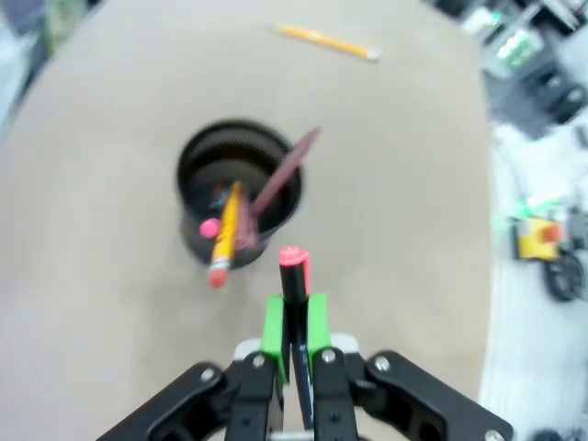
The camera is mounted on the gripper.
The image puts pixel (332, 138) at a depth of 14 inches.
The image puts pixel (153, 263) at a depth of 11 inches.
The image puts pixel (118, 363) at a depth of 9 inches.
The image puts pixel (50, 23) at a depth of 38 inches.
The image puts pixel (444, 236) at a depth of 14 inches.
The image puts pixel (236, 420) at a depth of 3 inches.
